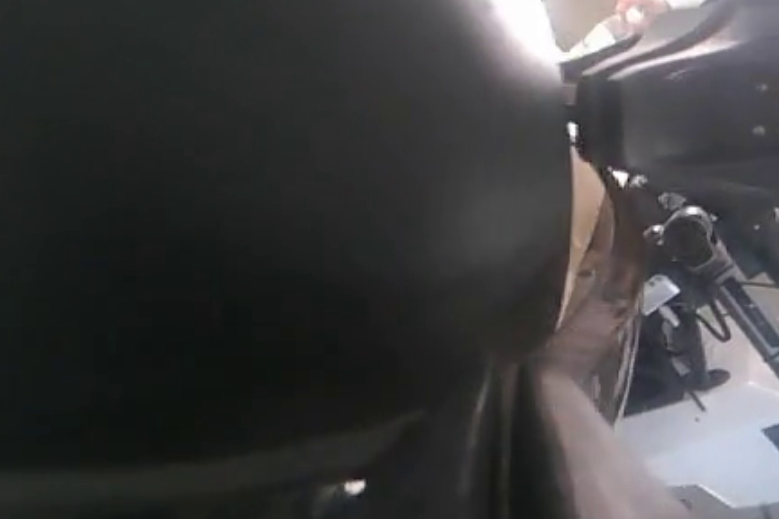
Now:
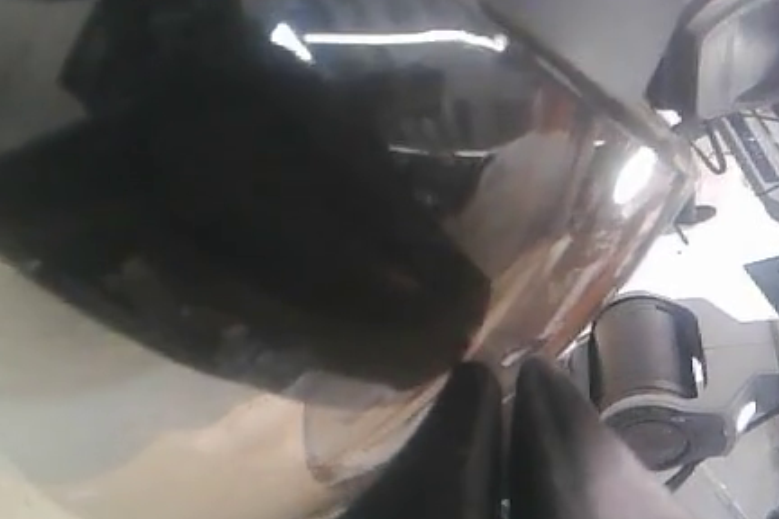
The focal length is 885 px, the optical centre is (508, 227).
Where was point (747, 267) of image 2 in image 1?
[766, 431]
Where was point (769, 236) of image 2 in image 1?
out of view
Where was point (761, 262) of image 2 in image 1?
out of view
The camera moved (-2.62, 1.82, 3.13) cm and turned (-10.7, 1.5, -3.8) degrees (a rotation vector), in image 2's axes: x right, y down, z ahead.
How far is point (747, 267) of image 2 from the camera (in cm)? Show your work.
Same point in image 1: (766, 431)
Lens distortion: small
Without the rotation = (766, 431) rotated by (10.7, -1.5, 3.8) degrees = (726, 277)
Disparity in x = 726 − 747 = -21 px
Pixels from centre = 726 − 508 = 218 px
Depth = (focal length × move right − pixels from centre × move ahead) ÷ disparity = (885 × (-2.62) − 218 × 3.13) ÷ (-21) = (-2318.7 − 682.34) ÷ (-21) = -3001.04 ÷ (-21) = 142.9 cm
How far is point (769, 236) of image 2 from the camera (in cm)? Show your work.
Same point in image 1: out of view, so can't triangulate
Depth ≈ 142.8 cm
